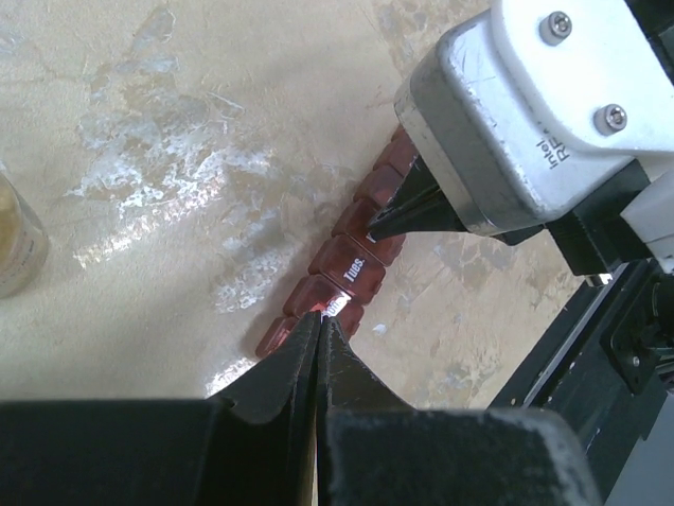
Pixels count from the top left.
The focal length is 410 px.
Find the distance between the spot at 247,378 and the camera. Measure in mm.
86 millimeters
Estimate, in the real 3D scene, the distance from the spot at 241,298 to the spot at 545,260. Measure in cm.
27.3 centimeters
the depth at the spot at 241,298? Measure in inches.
9.1 inches
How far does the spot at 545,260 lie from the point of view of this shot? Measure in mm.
362 millimeters
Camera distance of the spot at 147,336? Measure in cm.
20.7 centimeters
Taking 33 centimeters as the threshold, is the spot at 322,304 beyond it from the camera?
No
